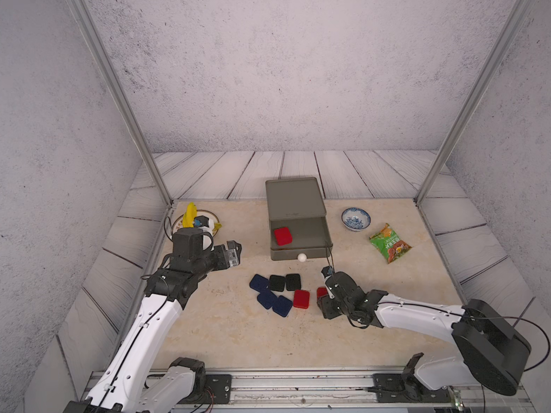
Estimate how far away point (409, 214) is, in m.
1.186
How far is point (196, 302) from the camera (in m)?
0.920
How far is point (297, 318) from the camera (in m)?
0.882
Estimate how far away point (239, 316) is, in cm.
88.9
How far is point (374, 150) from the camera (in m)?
1.088
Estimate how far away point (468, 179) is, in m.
0.956
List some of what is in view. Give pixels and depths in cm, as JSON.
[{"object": "blue white ceramic bowl", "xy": [356, 220], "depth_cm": 113.8}, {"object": "green snack packet", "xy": [387, 241], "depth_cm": 101.2}]
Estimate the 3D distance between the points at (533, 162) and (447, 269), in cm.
49.1
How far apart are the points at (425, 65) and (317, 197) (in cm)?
53.6
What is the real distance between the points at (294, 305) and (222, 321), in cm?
24.6
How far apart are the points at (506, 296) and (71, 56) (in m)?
1.409
